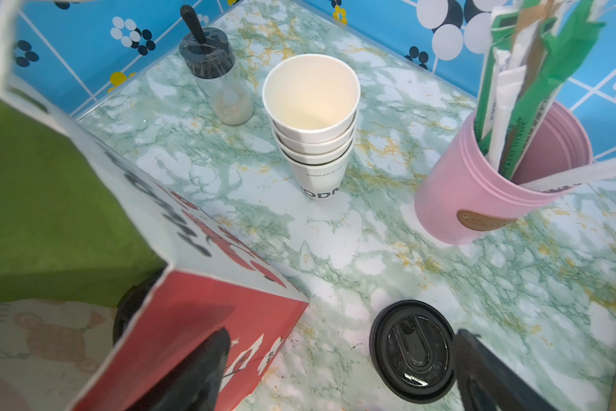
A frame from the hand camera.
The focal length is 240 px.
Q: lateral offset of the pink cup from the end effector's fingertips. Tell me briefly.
That's 0.133 m to the right.
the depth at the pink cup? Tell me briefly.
The pink cup sits about 0.242 m away.
